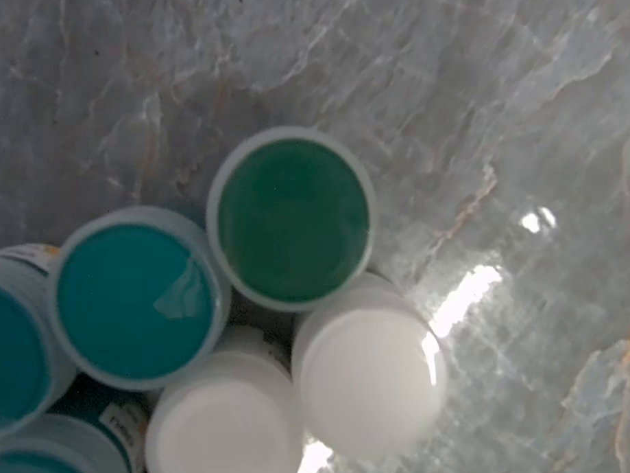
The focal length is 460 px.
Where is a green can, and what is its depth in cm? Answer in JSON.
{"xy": [293, 219], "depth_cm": 8.8}
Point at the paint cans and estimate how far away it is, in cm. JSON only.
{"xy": [137, 297], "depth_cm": 8.8}
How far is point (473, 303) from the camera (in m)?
0.130
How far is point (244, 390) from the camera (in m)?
0.095
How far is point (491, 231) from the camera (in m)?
0.125
